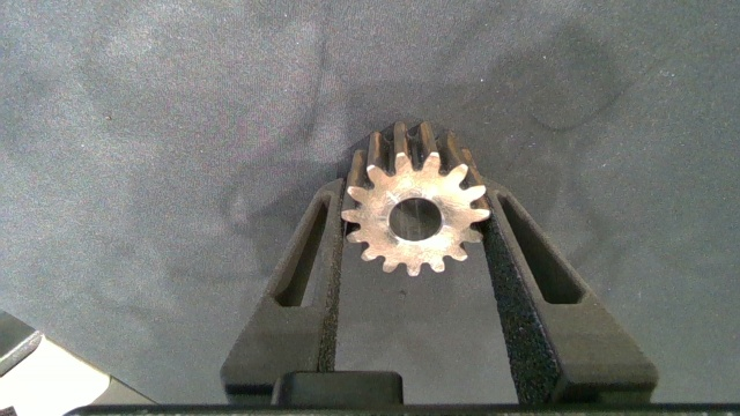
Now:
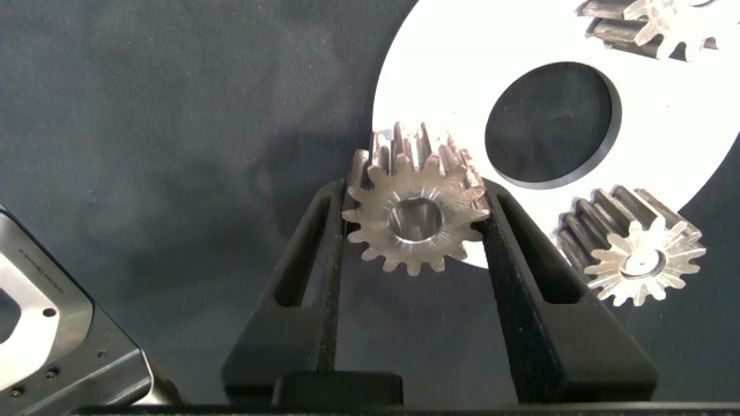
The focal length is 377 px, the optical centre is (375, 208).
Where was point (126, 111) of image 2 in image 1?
out of view
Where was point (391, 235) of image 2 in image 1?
moved
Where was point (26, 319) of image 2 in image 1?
out of view
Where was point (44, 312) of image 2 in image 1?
out of view
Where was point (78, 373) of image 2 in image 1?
out of view
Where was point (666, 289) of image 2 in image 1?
out of view
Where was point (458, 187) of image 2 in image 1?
moved
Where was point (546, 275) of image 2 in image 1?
on the gripper
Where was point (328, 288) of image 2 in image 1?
on the gripper
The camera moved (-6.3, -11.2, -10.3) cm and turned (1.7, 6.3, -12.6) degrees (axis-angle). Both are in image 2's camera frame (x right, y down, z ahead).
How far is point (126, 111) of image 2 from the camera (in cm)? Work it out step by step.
Match in image 1: out of view, so can't triangulate
Depth ≈ 15.8 cm
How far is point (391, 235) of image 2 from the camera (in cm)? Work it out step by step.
Match in image 1: it moved, so can't triangulate
Depth ≈ 10.9 cm
